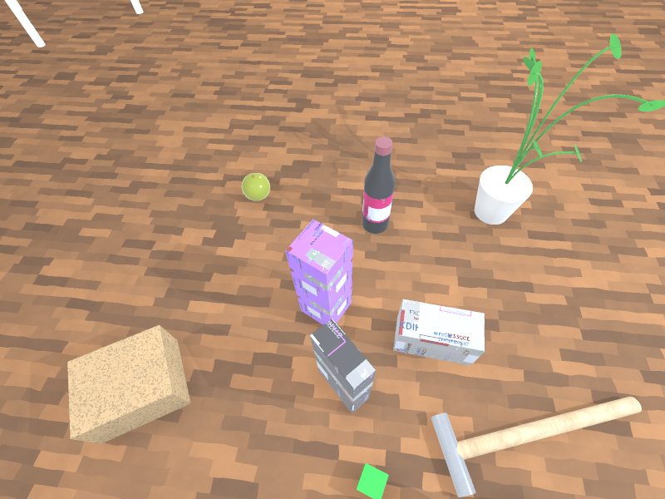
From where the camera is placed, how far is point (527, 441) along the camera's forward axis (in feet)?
1.816

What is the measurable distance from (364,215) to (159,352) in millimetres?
469

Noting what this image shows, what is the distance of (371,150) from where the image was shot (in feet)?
3.122

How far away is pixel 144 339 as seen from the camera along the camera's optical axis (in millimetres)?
601

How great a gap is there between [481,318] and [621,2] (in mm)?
1536

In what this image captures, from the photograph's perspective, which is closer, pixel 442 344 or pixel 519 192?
pixel 442 344

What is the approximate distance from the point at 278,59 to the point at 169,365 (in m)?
1.048

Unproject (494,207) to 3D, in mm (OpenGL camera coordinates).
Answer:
(338, 88, -749)

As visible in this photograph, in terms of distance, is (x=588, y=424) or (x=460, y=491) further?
(x=588, y=424)

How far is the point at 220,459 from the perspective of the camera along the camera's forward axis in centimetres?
57.1

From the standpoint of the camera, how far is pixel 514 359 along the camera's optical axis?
2.103ft

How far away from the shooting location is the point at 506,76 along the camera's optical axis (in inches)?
43.88

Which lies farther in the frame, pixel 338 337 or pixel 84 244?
pixel 84 244

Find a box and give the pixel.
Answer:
(342, 365)

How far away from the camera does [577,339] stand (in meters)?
0.657

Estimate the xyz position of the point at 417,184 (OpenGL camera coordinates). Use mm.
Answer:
(210, 161, -881)

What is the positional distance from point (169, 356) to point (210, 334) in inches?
3.71

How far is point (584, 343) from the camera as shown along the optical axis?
653 mm
